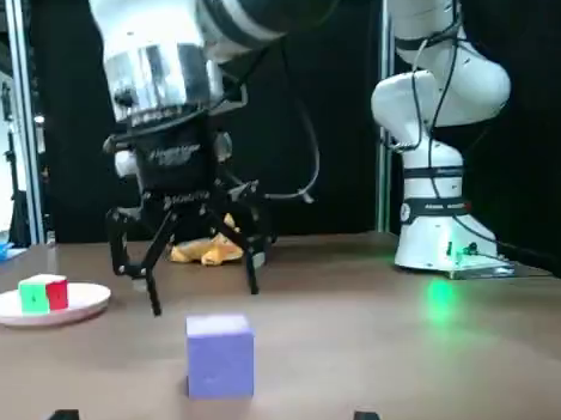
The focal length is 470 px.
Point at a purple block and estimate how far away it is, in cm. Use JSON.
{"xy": [219, 354], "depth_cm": 41.5}
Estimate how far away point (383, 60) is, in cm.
150.2
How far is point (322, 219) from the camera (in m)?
1.612
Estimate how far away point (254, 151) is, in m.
1.541
